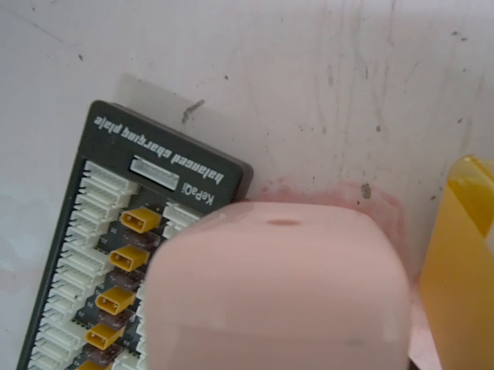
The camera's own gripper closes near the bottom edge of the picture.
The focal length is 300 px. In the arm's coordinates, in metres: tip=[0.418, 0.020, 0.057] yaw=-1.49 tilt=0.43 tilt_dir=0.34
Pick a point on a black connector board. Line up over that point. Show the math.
Black connector board: at (150, 180)
Spot straight below the gripper: (301, 314)
Gap right in the image ≈ -0.058 m
Gap up in the image ≈ 0.057 m
Image right, in the arm's axes = (cos(yaw), sin(yaw)) = (cos(-1.49), sin(-1.49)) = (0.081, -0.997)
Image up, in the arm's axes = (-sin(yaw), cos(yaw)) = (0.997, 0.081)
Move = gap right × image right + gap up × image up = -0.058 × (0.081, -0.997) + 0.057 × (0.997, 0.081) = (0.052, 0.062) m
Target = tip + move = (0.418, 0.020) + (0.052, 0.062) = (0.470, 0.082) m
Distance to move = √(0.052² + 0.062²) = 0.081 m
Lined up to begin with (within 0.02 m)? 0.081 ≥ 0.02, so no
